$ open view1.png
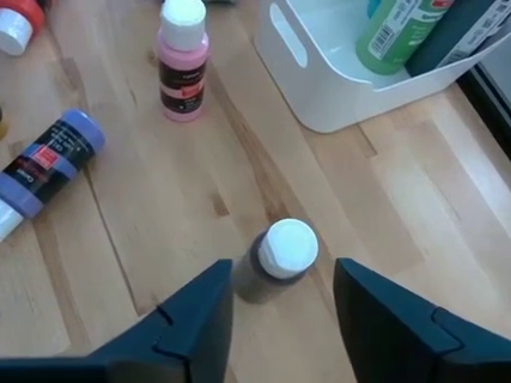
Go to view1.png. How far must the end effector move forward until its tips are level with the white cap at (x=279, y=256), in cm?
About 7 centimetres, forward only.
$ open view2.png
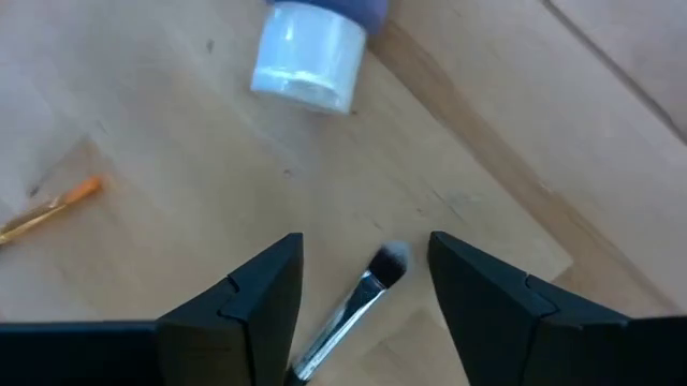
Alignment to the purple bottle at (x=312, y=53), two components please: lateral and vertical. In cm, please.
Roughly 2 centimetres left and 6 centimetres up.
